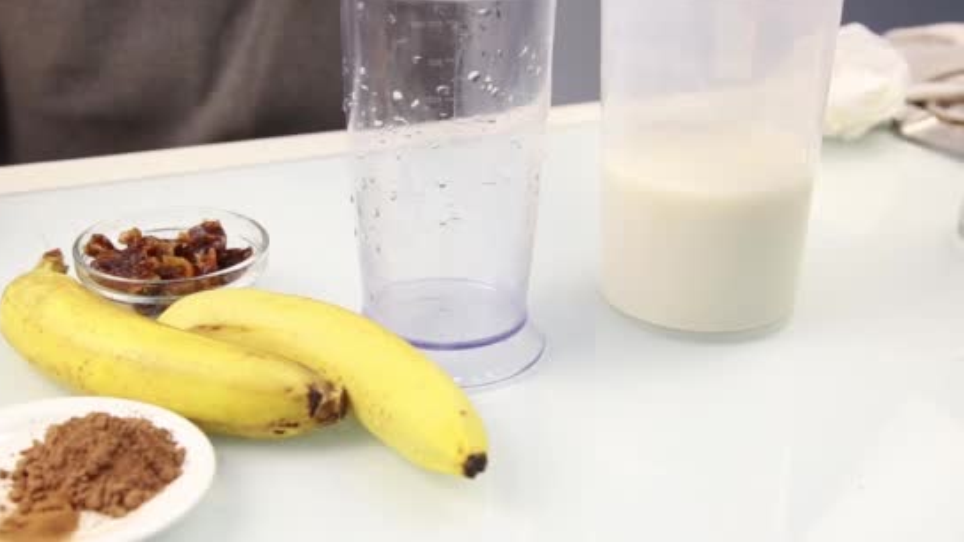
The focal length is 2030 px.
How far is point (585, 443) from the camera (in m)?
0.830
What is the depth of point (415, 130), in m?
0.870
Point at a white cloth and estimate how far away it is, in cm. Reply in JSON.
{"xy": [863, 84], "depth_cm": 112.6}
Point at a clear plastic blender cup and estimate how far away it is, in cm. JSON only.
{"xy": [450, 144], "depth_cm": 86.9}
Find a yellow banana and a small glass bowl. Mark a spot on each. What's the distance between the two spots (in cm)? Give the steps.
Yellow banana: pixel (158, 362), depth ≈ 81.4 cm
Small glass bowl: pixel (171, 229), depth ≈ 98.6 cm
Gap in the image plane ≈ 5.7 cm
Depth gap = 98.6 − 81.4 = 17.2 cm
Total distance = √(gap in the image plane² + depth gap²) = √(5.7² + 17.2²) = 18.1 cm
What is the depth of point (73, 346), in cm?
83.6
